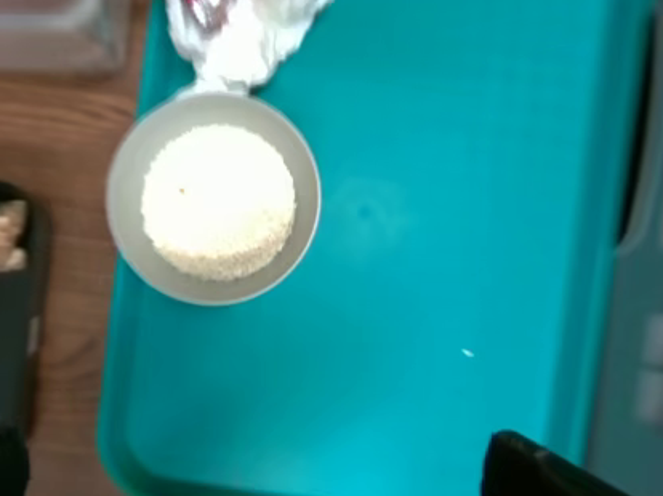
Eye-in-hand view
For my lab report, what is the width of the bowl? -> About 4.8 inches
